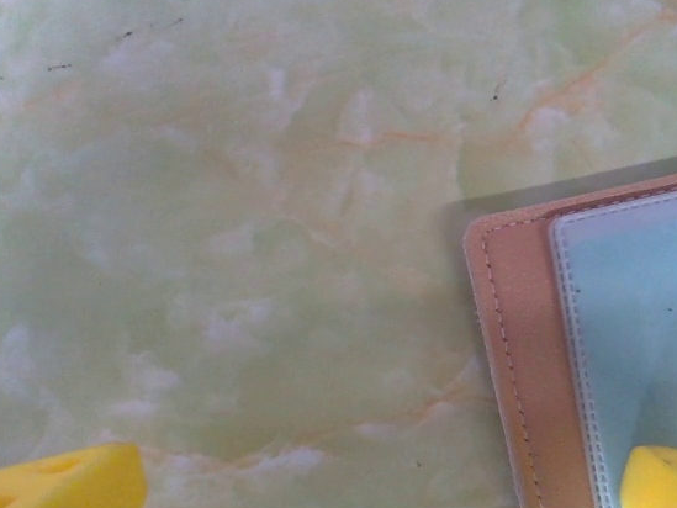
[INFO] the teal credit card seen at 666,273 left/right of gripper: Right
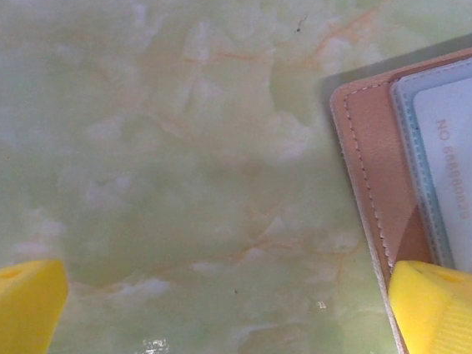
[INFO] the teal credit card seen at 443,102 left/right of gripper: Right
